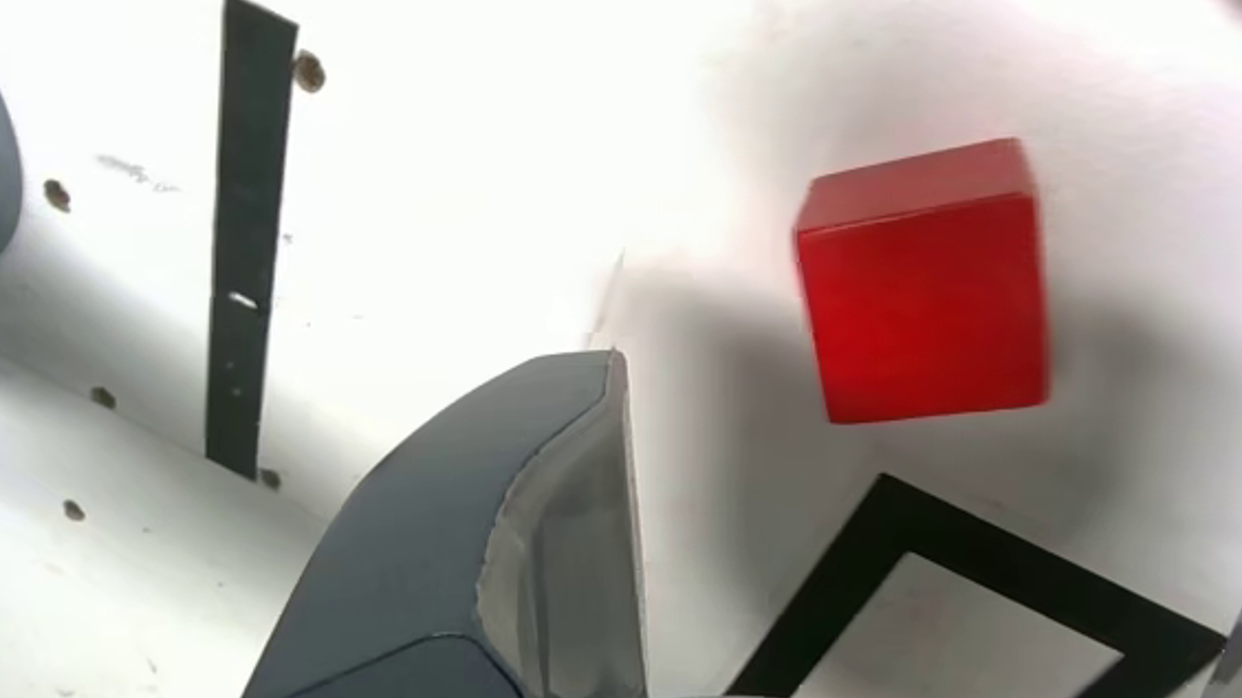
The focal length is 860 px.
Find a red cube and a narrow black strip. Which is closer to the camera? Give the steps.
Red cube: at (925, 278), depth ≈ 14.6 cm
Narrow black strip: at (252, 243), depth ≈ 23.6 cm
Compare the depths: 14.6 < 23.6
Closer to the camera: red cube
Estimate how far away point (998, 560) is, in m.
0.218
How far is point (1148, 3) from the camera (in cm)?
15.1
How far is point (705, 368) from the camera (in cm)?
21.5
